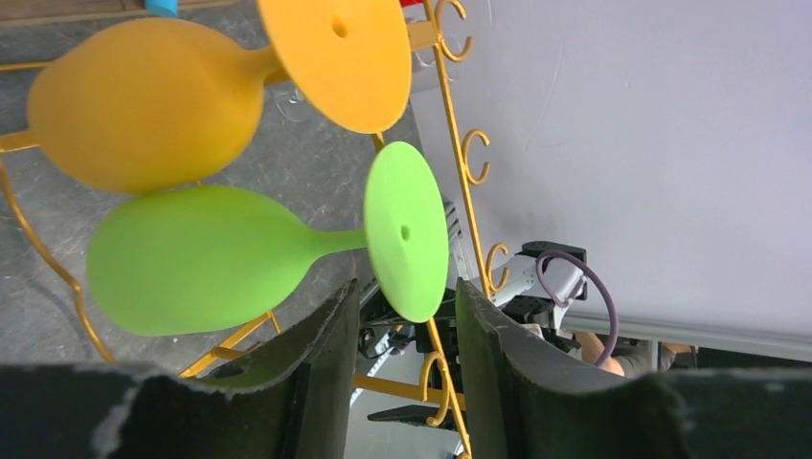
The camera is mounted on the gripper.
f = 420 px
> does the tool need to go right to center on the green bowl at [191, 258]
No.
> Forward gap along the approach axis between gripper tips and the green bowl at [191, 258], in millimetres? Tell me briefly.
31 mm.
